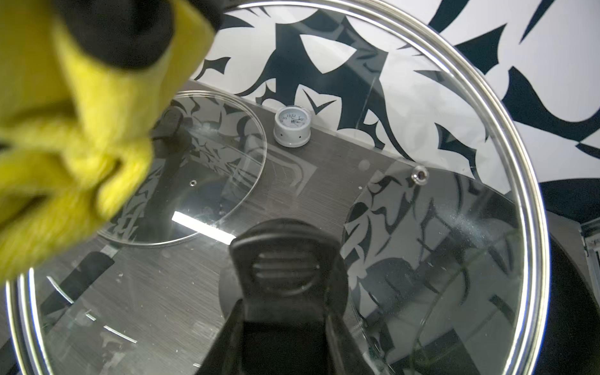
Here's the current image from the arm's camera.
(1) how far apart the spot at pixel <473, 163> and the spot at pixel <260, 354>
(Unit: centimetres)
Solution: Approximately 53.5 cm
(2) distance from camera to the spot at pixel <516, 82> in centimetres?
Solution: Approximately 34.1 cm
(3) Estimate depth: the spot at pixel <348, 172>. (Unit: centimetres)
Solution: Approximately 47.3 cm
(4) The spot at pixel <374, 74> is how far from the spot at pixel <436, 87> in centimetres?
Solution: Approximately 11.0 cm
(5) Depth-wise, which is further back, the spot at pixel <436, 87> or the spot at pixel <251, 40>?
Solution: The spot at pixel <251, 40>
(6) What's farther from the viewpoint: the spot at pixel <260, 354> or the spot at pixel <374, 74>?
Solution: The spot at pixel <374, 74>
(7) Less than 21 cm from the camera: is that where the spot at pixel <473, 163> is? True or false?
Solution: False
